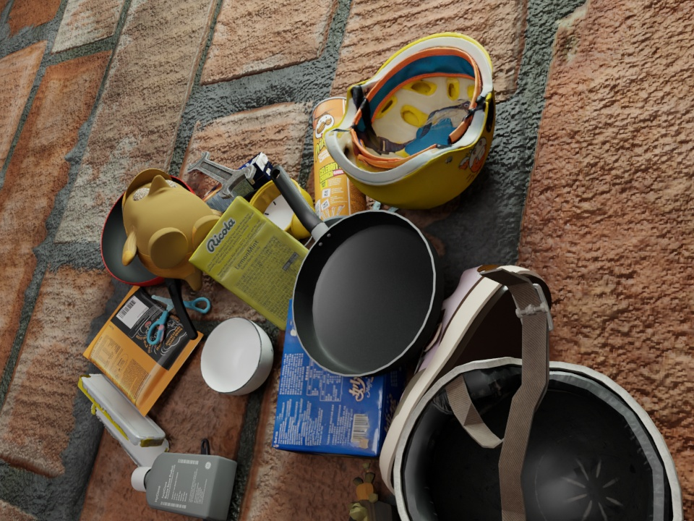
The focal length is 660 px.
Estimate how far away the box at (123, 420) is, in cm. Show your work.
Opposite edges: (82, 376), (154, 460)
Actual size across the line of sight ≈ 18.2 cm
Size in the image = √((154 - 82)² + (460 - 376)²) = 111 px
Depth = focal length · actual size / size in the image = 660 · 18.2 / 111 = 108.2 cm
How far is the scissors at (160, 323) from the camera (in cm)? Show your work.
Opposite edges: (146, 342), (210, 301)
Actual size across the line of sight ≈ 12.7 cm
Size in the image = √((210 - 146)² + (342 - 301)²) = 76 px
Depth = focal length · actual size / size in the image = 660 · 12.7 / 76 = 110.3 cm
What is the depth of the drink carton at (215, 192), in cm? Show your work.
Opposite edges: (212, 208), (271, 161)
Actual size across the line of sight ≈ 12.6 cm
Size in the image = √((271 - 212)² + (208 - 161)²) = 75 px
Depth = focal length · actual size / size in the image = 660 · 12.6 / 75 = 110.9 cm
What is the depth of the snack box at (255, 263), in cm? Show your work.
Opposite edges: (192, 255), (286, 326)
Actual size across the line of sight ≈ 17.2 cm
Size in the image = √((286 - 192)² + (326 - 255)²) = 118 px
Depth = focal length · actual size / size in the image = 660 · 17.2 / 118 = 96.2 cm
